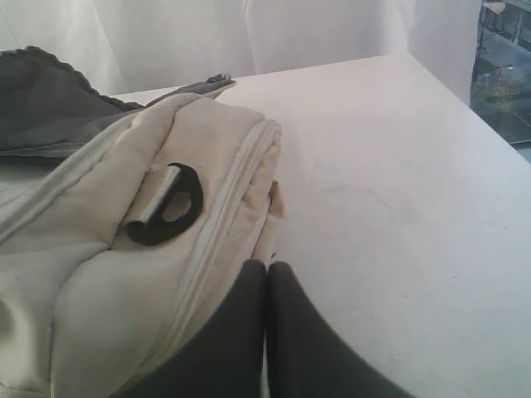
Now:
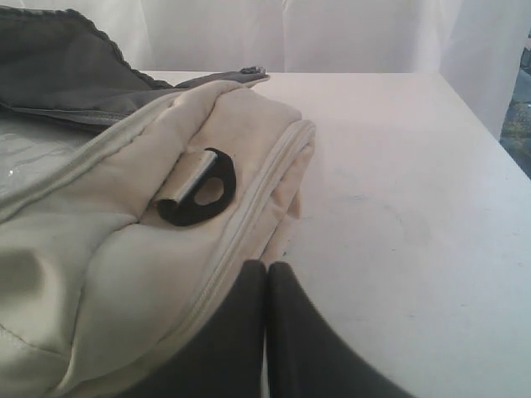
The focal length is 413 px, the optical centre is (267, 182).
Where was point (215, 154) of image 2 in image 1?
[178, 169]
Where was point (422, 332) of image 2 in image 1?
[417, 311]
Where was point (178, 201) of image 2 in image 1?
[145, 221]
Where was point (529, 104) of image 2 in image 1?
[510, 67]
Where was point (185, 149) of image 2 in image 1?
[149, 168]
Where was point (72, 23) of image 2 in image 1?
[34, 59]
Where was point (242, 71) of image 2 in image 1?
[208, 81]
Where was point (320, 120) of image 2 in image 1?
[295, 116]
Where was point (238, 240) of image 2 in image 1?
[211, 250]
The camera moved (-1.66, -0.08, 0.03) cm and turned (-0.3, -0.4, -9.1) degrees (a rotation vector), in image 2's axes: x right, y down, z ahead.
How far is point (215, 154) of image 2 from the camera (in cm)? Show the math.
Same point in image 1: (178, 169)
Lens distortion: small
Corrected for the turn = (178, 169) rotated by (0.3, 0.4, 9.1) degrees = (184, 153)
Parallax in x = 184 - 215 = -31 px
Pixels from centre = 184 - 267 = -83 px
Depth = (focal length * move right - pixels from centre * move ahead) / parallax = (413 * (-1.66) - (-83) * 0.03) / (-31) = (-685.58 - (-2.49)) / (-31) = -683.09 / (-31) = 22.0 cm
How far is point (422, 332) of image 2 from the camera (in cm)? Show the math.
Same point in image 1: (417, 311)
Lens distortion: small
Corrected for the turn = (417, 311) rotated by (0.3, 0.4, 9.1) degrees = (398, 331)
Parallax in x = 398 - 422 = -24 px
Pixels from centre = 398 - 267 = 131 px
Depth = (focal length * move right - pixels from centre * move ahead) / parallax = (413 * (-1.66) - 131 * 0.03) / (-24) = (-685.58 - 3.93) / (-24) = -689.51 / (-24) = 28.7 cm
